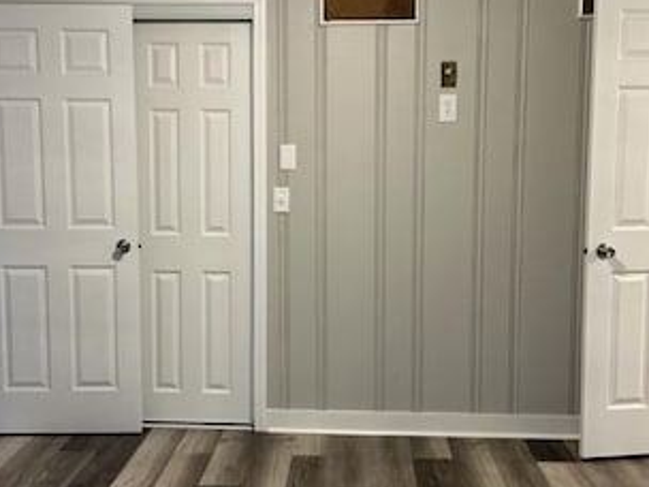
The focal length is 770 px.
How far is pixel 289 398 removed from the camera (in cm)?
380

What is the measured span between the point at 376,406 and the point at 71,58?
2.18m

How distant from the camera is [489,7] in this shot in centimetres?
351

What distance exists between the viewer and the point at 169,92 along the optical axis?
12.0ft

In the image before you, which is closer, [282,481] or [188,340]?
[282,481]

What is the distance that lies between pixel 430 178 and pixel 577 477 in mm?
1447

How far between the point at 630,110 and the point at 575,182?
0.46m

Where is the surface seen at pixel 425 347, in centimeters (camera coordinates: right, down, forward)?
(49, 50, 374)

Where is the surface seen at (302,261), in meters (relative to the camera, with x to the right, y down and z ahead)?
(-0.11, 0.09, 3.71)

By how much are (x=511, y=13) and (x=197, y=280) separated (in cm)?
194

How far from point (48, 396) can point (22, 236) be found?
78 cm

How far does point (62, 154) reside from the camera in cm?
354

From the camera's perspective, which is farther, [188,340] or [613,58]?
[188,340]

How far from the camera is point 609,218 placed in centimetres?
331

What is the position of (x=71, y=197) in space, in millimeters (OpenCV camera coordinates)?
(-1180, -215, 3565)

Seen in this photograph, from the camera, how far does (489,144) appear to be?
11.8 feet

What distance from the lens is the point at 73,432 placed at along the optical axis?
3.70 metres

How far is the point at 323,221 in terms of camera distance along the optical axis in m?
3.69

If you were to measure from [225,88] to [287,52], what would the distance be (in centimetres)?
34

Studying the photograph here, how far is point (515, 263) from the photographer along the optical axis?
365cm
